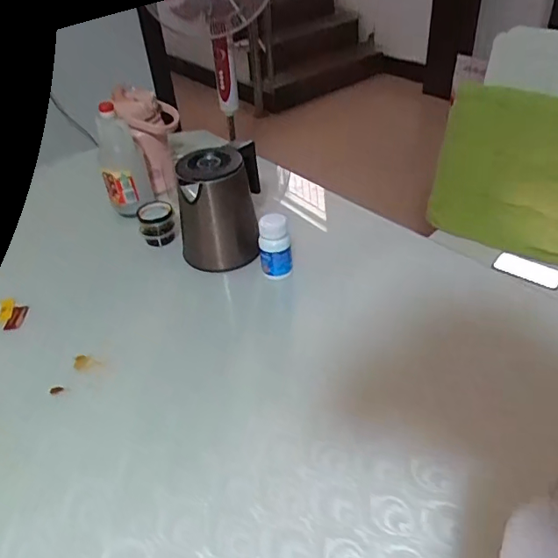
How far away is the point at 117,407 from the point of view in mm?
678

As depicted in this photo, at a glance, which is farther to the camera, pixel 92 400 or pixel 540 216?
pixel 540 216

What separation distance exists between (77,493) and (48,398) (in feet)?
0.50

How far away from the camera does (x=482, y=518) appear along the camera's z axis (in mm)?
533

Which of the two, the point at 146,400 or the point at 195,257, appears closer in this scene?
the point at 146,400

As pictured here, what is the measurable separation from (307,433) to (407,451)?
0.392 feet

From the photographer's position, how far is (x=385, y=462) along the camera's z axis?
23.35 inches

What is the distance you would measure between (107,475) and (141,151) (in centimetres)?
67.2

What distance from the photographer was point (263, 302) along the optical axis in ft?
2.96

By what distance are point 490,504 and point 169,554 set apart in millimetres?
339

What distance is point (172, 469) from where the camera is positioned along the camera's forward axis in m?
0.61

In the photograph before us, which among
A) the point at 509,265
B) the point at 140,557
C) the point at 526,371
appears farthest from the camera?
the point at 509,265

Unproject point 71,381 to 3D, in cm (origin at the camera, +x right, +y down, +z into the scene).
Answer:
(-29.1, 14.3, 72.3)

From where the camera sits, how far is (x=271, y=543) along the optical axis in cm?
53.7

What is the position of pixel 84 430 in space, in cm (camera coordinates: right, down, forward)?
(-25.0, 19.5, 66.3)

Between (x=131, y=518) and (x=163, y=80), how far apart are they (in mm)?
1675

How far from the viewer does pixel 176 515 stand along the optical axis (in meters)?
0.57

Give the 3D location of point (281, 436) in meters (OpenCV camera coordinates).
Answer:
(0.003, 0.192, 0.627)

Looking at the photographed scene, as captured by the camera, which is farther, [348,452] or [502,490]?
[348,452]

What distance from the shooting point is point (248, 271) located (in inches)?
35.18

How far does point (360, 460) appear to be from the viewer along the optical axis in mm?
599

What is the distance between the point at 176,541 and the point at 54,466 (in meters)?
0.20

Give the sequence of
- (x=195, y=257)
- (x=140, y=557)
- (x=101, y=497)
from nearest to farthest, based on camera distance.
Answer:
(x=140, y=557), (x=101, y=497), (x=195, y=257)
